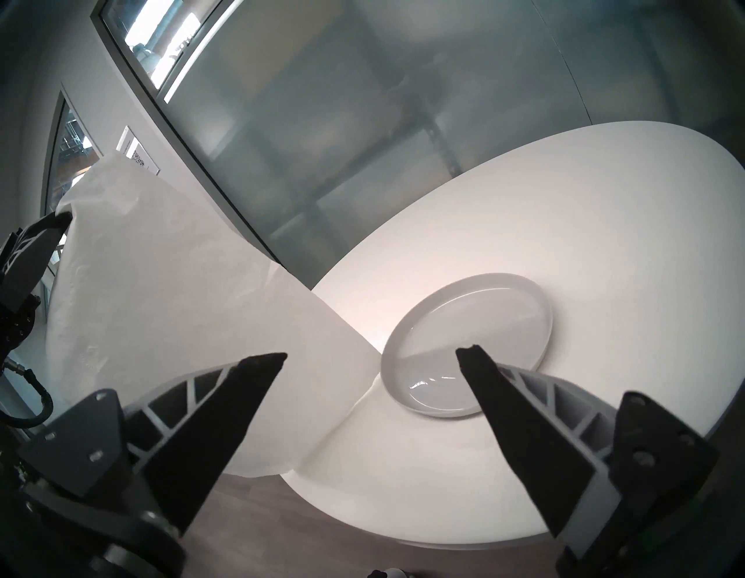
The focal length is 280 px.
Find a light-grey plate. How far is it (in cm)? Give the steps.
Pixel: (500, 312)
Edge pixels: (393, 398), (540, 288)
Span in pixels = sqrt((540 - 393)^2 + (398 - 288)^2) = 184 px
Physical span: about 18.2 cm
Distance = focal length * physical span / span in pixels = 280 * 18.2 / 184 = 27.7 cm
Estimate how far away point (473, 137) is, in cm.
87.1
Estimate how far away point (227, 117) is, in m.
1.05
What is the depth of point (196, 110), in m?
1.06
